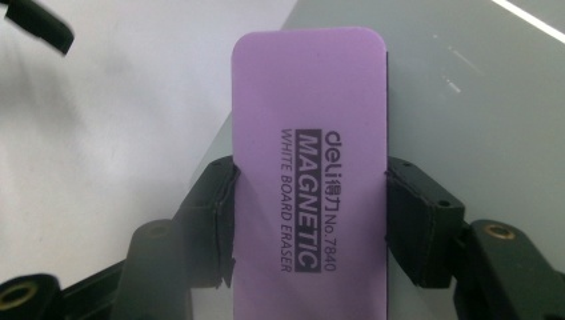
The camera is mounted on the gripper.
Query: What's the camera depth reading for the point at 268,127? Answer in centimeters. Roughly is fine. Return JSON.
Result: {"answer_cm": 9}
Query: Is the purple magnetic whiteboard eraser seen at 309,174 more distant from the camera than 5 cm? Return JSON.
Result: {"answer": true}
Query: What is the depth value of the point at 380,60? Answer in centimeters. Roughly is fine. Return JSON.
Result: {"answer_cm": 9}
Query: How far would I have to move to get from the point at 349,194 to the point at 380,60 in a straight line? Answer in centimeters. Roughly is fine. Return JSON.
Result: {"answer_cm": 4}
Query: How far from the camera would you say the point at 368,259 is? Answer in centimeters. Roughly is fine. Return JSON.
Result: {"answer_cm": 9}
Query: Find the depth of the point at 275,182. Answer in centimeters. Roughly is fine. Return JSON.
Result: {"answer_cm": 9}
